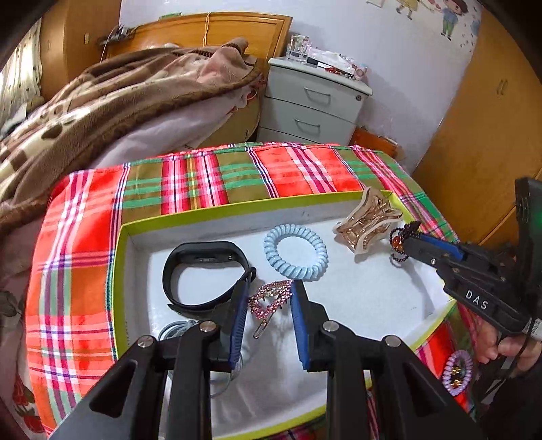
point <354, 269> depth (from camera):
17 cm.
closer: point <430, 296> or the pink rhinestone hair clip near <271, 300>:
The pink rhinestone hair clip near <271, 300>.
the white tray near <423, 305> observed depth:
16 cm.
